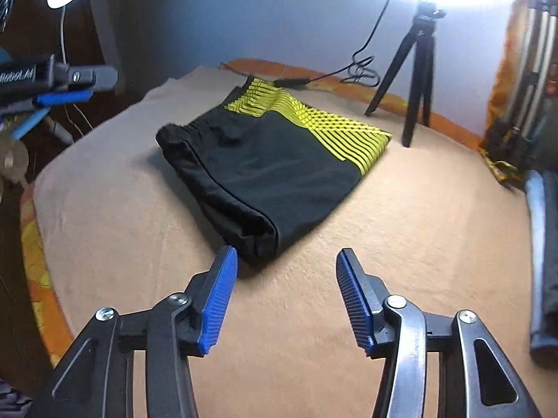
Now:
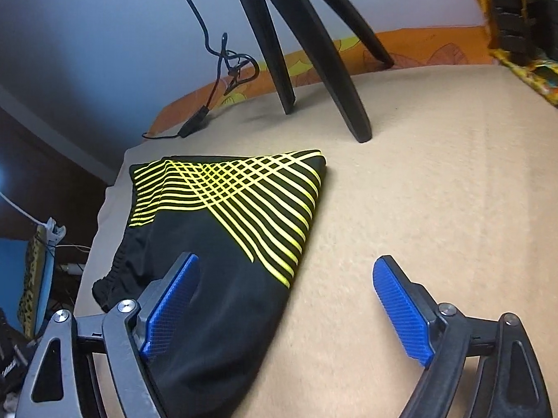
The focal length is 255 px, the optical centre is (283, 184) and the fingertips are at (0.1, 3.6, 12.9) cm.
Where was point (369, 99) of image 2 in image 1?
[413, 133]
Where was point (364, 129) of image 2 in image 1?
[409, 141]
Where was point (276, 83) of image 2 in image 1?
[374, 99]
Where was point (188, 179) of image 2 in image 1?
[296, 108]
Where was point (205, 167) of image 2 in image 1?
[311, 108]
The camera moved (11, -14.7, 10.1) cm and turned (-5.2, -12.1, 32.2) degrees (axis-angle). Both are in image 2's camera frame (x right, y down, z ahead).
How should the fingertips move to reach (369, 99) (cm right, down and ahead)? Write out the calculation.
In image 1: (413, 133)
Lens distortion: too large to triangulate
Estimated depth: about 18.6 cm
Right of the camera: about 6.8 cm
Down from the camera: about -6.8 cm
From the fingertips = (right, down, depth) - fingertips = (6.8, -6.8, 18.6) - (0.1, 3.6, 12.9) = (6.7, -10.4, 5.7) cm
Would the fingertips close on that exact spot? no
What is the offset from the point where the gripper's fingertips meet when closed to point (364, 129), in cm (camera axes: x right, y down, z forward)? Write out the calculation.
In image 1: (409, 141)
Lens distortion: too large to triangulate
Estimated depth: about 16.6 cm
Right of the camera: about 5.6 cm
Down from the camera: about -3.8 cm
From the fingertips = (right, down, depth) - fingertips = (5.6, -3.8, 16.6) - (0.1, 3.6, 12.9) = (5.5, -7.4, 3.7) cm
Would the fingertips close on that exact spot? no
